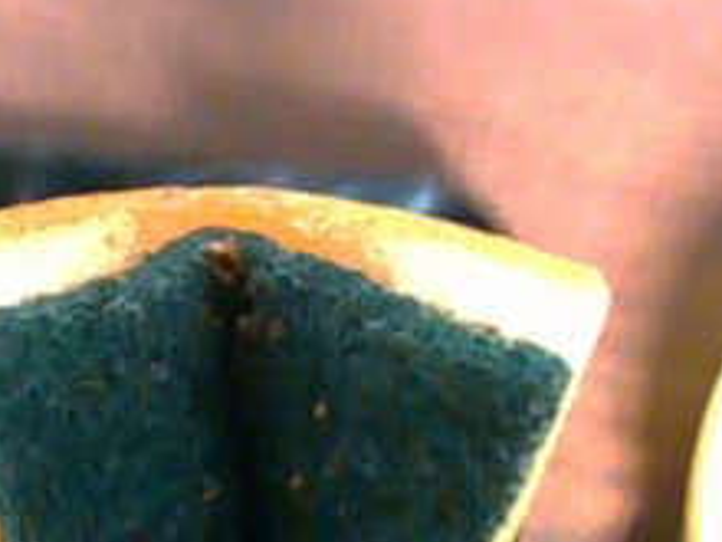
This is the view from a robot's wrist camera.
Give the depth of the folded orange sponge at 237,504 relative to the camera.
8.0 cm from the camera.
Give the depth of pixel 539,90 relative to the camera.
30.9 cm from the camera.
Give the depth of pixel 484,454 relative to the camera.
7.9 cm from the camera.
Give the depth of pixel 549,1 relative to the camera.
31.8 cm from the camera.
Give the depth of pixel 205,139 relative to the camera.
28.5 cm from the camera.
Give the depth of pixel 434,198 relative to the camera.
29.4 cm from the camera.
